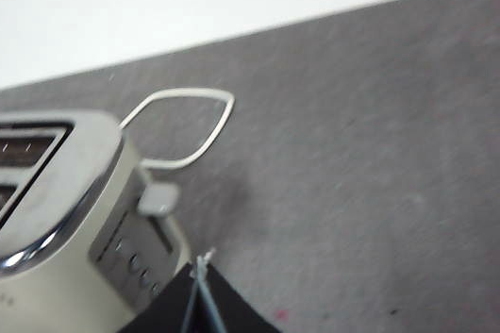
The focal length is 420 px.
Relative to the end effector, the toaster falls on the left.
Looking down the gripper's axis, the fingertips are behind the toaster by 0.11 m.
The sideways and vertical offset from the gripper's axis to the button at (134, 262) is 0.05 m left and 0.09 m down.
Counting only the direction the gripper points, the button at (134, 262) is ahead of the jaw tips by 0.16 m.
